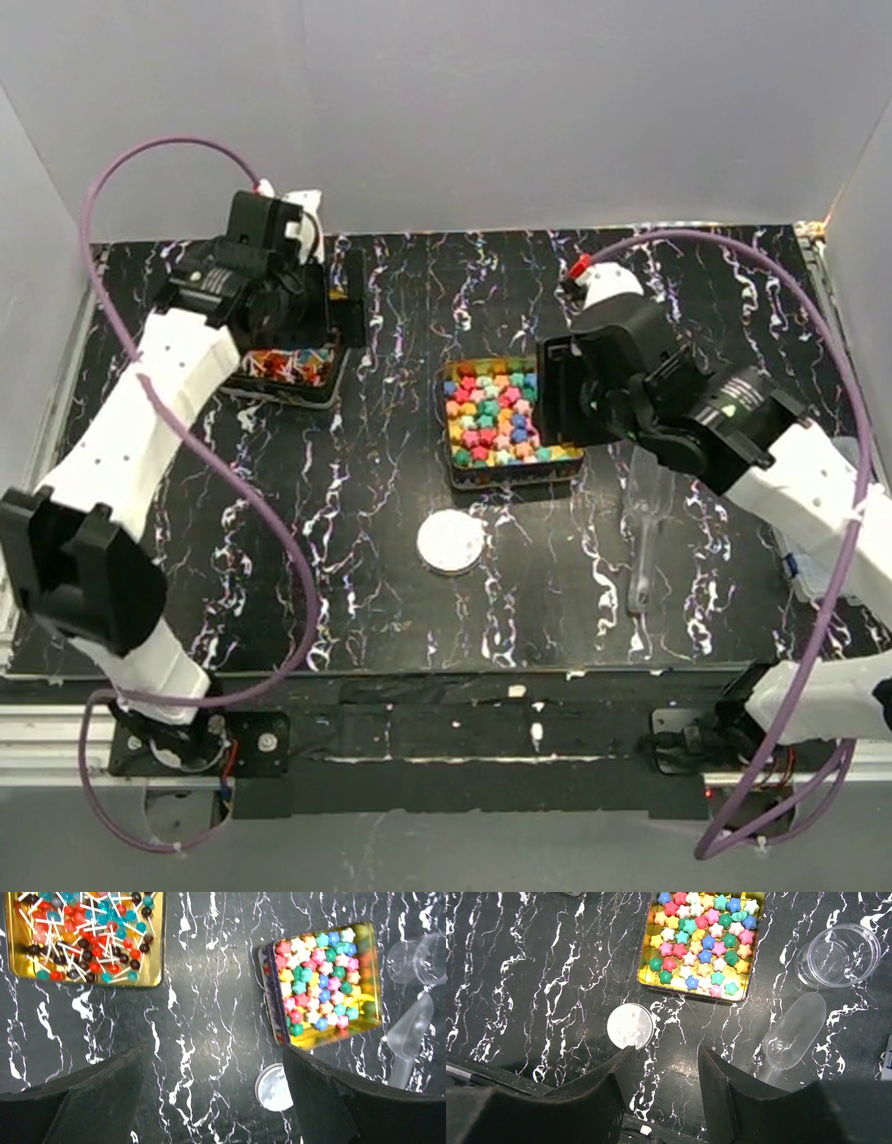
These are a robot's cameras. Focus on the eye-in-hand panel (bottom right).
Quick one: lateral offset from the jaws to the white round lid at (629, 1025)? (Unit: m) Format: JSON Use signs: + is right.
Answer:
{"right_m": -0.064}
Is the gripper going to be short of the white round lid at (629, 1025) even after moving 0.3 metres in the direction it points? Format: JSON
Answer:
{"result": false}
